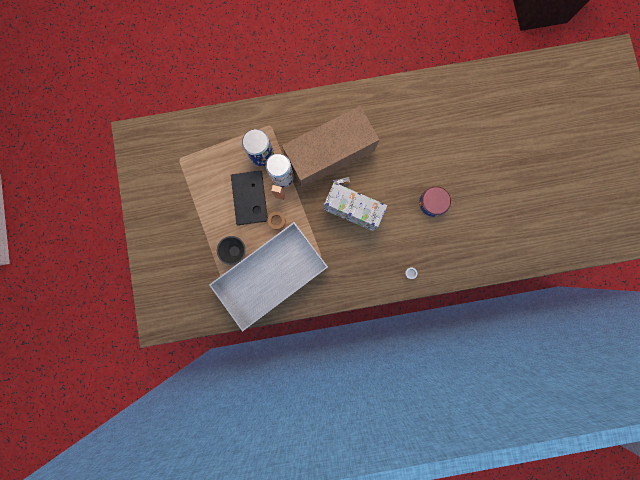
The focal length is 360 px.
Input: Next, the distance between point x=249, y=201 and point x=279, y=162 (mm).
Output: 167mm.
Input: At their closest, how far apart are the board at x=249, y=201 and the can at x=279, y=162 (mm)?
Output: 26mm.
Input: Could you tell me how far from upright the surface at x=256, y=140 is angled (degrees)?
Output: 90°.
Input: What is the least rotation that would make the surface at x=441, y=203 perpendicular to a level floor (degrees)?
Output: 90°.
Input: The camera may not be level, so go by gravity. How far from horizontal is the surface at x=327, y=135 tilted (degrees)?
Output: 0°.
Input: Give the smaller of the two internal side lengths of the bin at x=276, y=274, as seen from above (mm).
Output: 149mm.
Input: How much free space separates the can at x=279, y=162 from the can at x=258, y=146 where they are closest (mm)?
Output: 23mm.
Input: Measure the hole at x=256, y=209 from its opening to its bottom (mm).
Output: 15mm.
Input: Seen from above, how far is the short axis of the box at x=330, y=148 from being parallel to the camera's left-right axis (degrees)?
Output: 64°.
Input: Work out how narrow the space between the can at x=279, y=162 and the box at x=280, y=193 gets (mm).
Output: 17mm.
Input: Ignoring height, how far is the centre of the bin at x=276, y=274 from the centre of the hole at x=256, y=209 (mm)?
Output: 196mm.
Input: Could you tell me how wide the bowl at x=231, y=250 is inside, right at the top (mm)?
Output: 74mm.
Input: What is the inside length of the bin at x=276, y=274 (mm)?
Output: 282mm.
